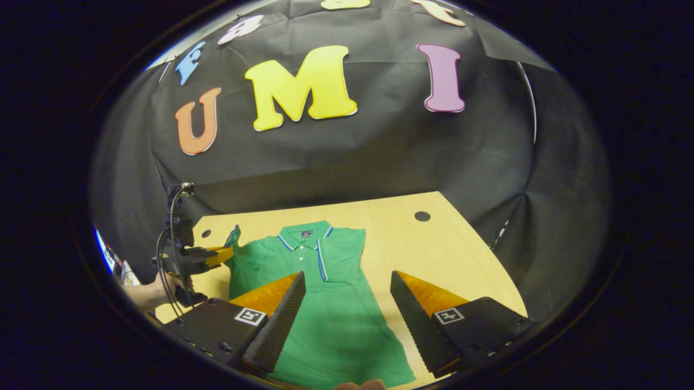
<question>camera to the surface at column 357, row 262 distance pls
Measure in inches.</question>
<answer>approx. 15.9 in</answer>
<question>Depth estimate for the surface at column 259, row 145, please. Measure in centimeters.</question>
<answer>approx. 50.2 cm</answer>
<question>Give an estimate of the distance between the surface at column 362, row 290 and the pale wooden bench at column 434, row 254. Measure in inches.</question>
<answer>approx. 8.4 in</answer>
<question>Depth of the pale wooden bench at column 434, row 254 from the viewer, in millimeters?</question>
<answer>approx. 400 mm</answer>
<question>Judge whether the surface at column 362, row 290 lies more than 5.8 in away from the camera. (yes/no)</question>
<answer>yes</answer>
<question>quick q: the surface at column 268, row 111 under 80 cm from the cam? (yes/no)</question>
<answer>yes</answer>
